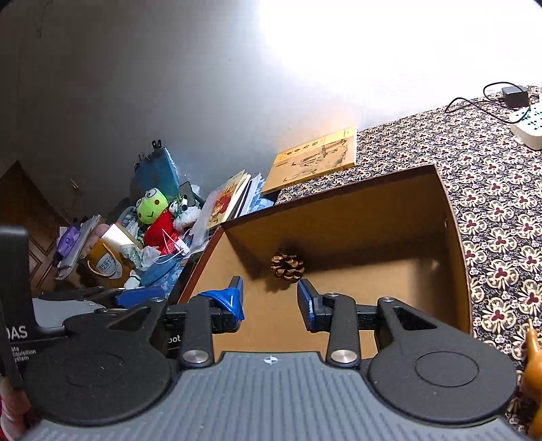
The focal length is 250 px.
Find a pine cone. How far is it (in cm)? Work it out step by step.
Location: (287, 267)
Opposite edges: (271, 261), (303, 271)
Apparent span = sqrt((303 - 271)^2 + (271 - 261)^2) = 34 px
Physical span ≈ 5.0 cm
Depth = focal length * physical span / apparent span = 250 * 5.0 / 34 = 36.8 cm
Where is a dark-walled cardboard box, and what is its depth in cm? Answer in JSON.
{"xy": [381, 236], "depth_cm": 31.2}
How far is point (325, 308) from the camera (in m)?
0.094
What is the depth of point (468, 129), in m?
0.367
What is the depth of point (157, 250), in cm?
72.0
